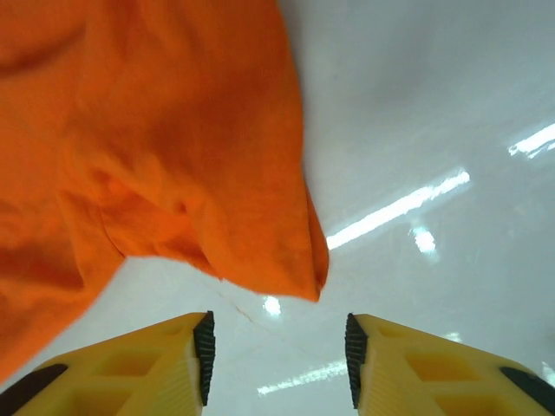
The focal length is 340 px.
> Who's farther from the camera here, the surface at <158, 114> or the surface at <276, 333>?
The surface at <276, 333>
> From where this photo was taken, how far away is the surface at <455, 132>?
Roughly 13.3 cm
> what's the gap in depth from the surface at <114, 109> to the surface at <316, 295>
Roughly 2.4 cm
